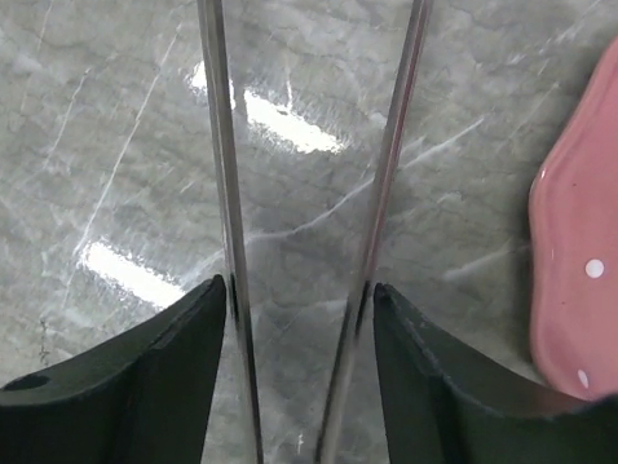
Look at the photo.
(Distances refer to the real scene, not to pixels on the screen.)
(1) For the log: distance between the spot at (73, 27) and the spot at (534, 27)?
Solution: 15.9 cm
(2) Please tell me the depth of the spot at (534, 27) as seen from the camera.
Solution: 17.2 cm
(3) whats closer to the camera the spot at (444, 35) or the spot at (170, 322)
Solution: The spot at (170, 322)
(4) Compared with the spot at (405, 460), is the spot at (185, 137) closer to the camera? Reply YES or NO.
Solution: NO
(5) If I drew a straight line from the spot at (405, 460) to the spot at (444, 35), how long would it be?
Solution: 13.9 cm
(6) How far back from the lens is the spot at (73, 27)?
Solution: 17.4 cm
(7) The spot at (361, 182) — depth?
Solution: 17.8 cm
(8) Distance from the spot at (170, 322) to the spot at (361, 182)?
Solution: 9.3 cm
